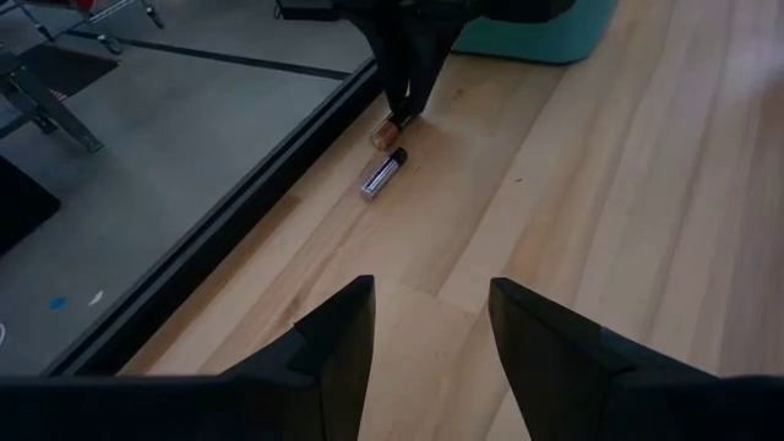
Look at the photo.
Measured sideways from the fingers, the position of the black edge rail at <126, 325> is 15.3 centimeters to the left.
The fingertips will meet the teal bin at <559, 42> after a gripper-frame move of 10.9 centimeters to the right, 8.2 centimeters up and 21.9 centimeters forward.
Measured in the wrist cam image, the black edge rail at <126, 325>'s vertical distance from the end effector's aim line is 6.6 centimeters down.
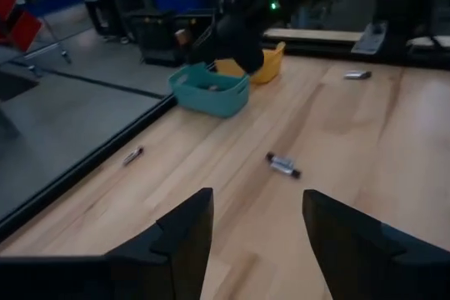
Measured sideways from the fingers, the position of the teal bin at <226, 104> is 2.3 centimeters to the left.
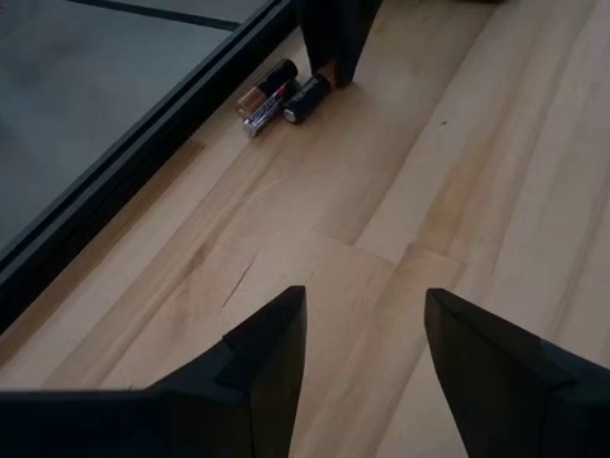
Measured sideways from the fingers, the position of the Duracell battery at <282, 71> is 3.8 centimeters to the left.
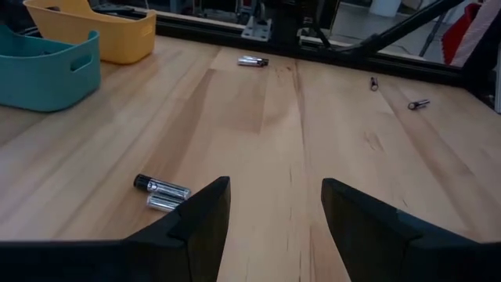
Measured sideways from the fingers, the position of the teal bin at <49, 69> is 19.0 centimeters to the left.
